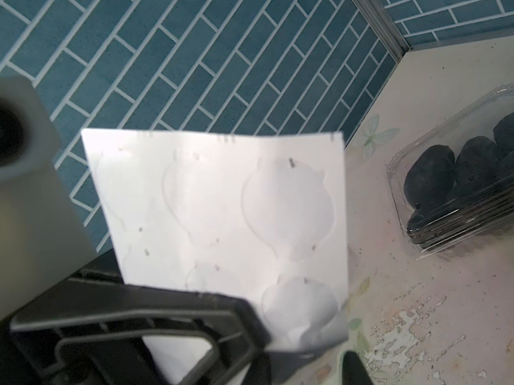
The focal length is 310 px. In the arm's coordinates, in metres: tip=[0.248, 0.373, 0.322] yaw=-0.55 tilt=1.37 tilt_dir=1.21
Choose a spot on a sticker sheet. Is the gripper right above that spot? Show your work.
Sticker sheet: at (223, 210)
Going straight down, the gripper lands at: (299, 364)
Error right in the image ≈ 0.017 m (measured parallel to the ground, though from here the point appears left of the landing spot)
Error up in the image ≈ 0.016 m
Image right, in the arm's axes = (cos(yaw), sin(yaw)) = (cos(-0.55), sin(-0.55)) = (0.853, -0.523)
Image up, in the arm's axes = (-sin(yaw), cos(yaw)) = (0.523, 0.853)
Move = error right · image right + error up · image up = 0.017 · (0.853, -0.523) + 0.016 · (0.523, 0.853) = (0.023, 0.005) m
Target = tip + move = (0.248, 0.373) + (0.023, 0.005) = (0.271, 0.378) m
Distance to move = √(0.023² + 0.005²) = 0.024 m
Lined up (within 0.02 m)? 0.024 ≥ 0.02, so no
